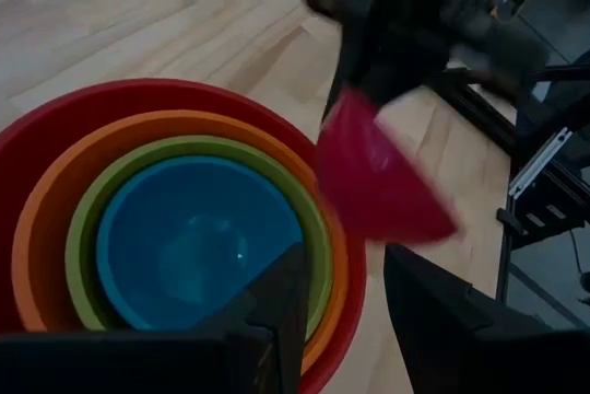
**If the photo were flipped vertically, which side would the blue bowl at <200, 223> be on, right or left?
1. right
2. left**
2. left

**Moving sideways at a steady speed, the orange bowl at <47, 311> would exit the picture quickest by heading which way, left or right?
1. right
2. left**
2. left

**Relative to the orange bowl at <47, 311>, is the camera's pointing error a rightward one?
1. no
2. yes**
2. yes

